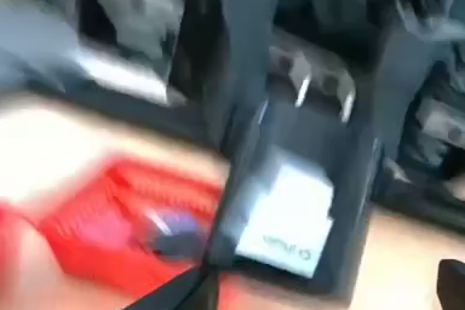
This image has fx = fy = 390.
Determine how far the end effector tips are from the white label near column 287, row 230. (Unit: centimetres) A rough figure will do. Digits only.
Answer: 2
